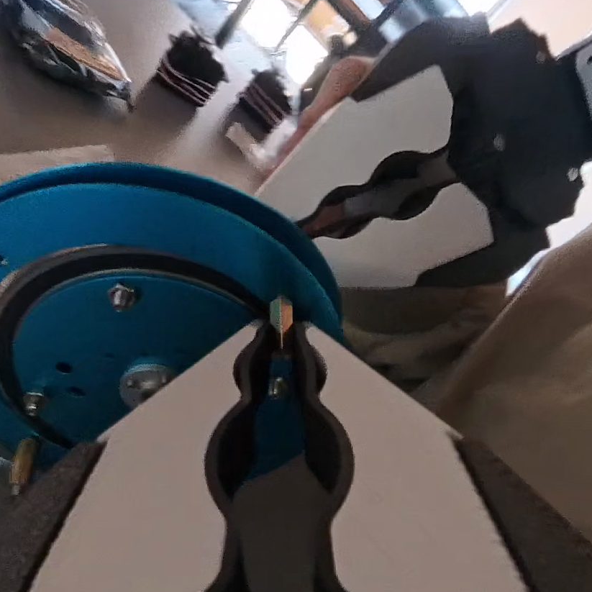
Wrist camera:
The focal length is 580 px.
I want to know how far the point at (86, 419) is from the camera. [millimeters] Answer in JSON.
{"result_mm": 171}
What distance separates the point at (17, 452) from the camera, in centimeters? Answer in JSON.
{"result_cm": 17.5}
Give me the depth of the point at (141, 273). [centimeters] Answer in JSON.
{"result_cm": 14.3}
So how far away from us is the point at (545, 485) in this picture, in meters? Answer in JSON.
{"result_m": 0.238}
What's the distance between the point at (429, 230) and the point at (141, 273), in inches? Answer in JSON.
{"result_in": 3.9}
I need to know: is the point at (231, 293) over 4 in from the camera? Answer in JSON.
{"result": true}
